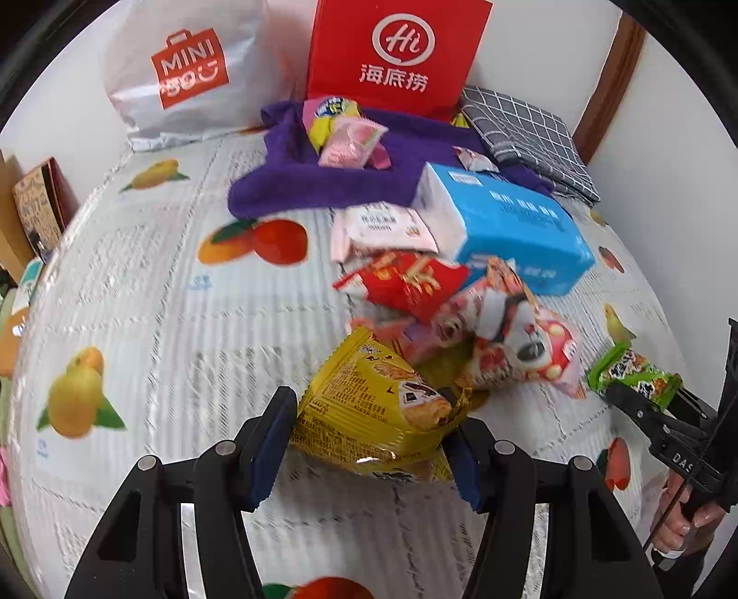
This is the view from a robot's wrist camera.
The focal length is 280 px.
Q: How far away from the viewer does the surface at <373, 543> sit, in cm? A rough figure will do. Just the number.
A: 10
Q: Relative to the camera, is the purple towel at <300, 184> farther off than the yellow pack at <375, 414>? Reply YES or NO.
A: YES
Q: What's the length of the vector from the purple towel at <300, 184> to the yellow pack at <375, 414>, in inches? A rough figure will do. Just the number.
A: 7
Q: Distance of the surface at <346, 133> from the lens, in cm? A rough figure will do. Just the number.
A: 22
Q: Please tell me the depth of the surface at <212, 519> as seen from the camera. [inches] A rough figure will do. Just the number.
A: 2
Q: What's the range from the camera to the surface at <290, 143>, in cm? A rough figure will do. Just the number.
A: 22
